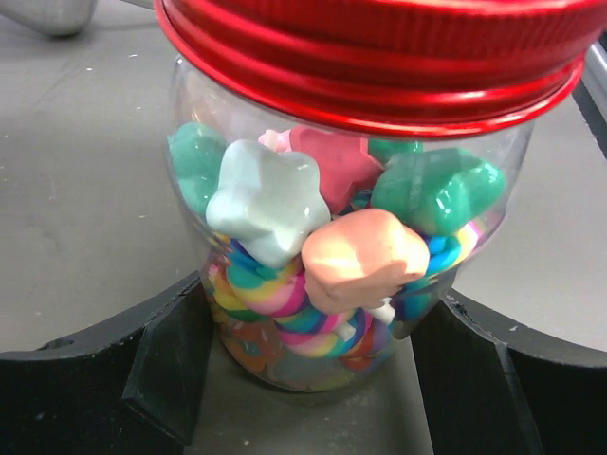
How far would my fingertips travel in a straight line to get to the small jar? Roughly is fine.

0.10 metres

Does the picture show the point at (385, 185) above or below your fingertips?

above

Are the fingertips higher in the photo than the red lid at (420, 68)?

no

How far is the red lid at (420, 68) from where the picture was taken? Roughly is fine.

0.05 metres

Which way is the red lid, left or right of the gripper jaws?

right

